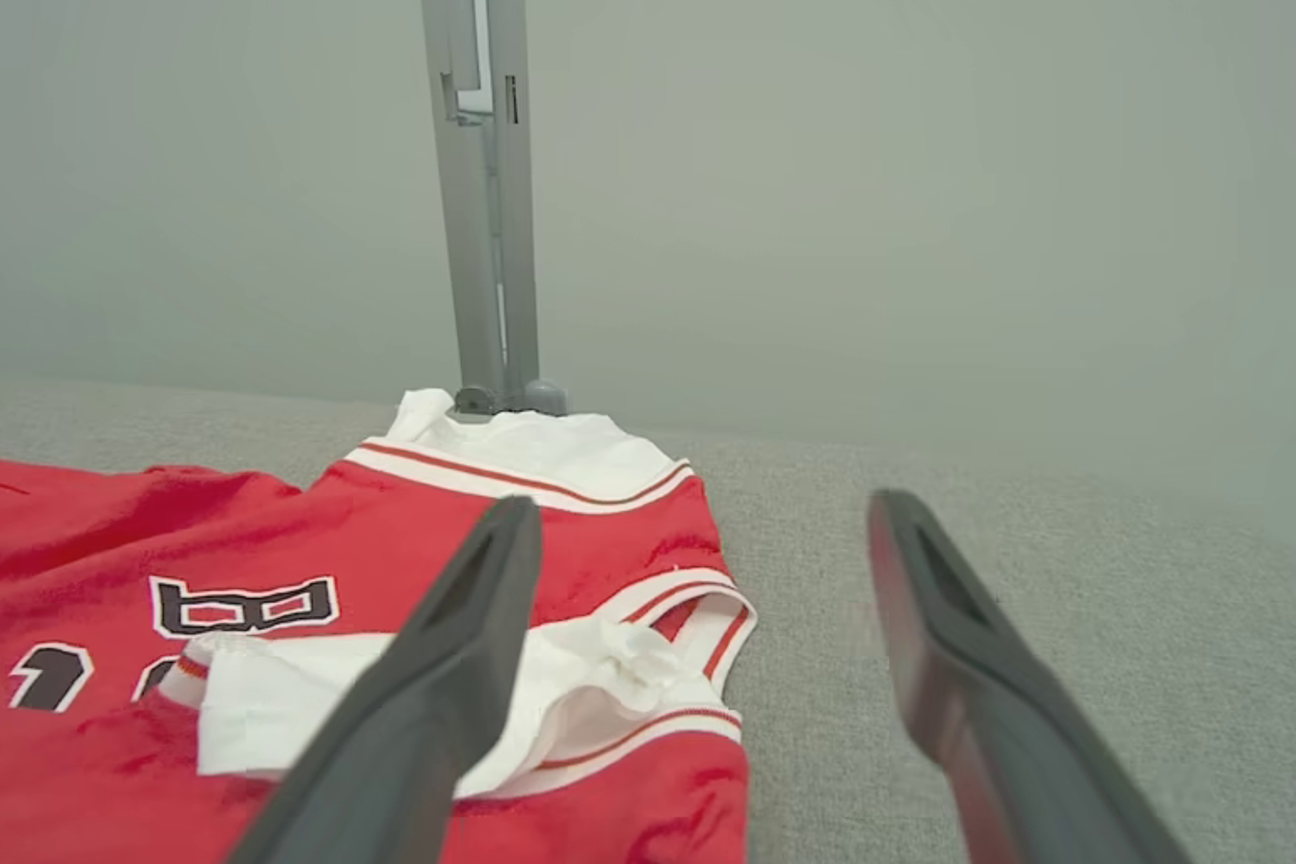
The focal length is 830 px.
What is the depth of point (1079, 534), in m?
0.384
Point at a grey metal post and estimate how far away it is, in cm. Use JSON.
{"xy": [476, 119], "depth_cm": 66.3}
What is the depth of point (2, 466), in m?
0.355
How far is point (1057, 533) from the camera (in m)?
0.384
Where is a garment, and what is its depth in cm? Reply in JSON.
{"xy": [22, 655], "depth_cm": 26.0}
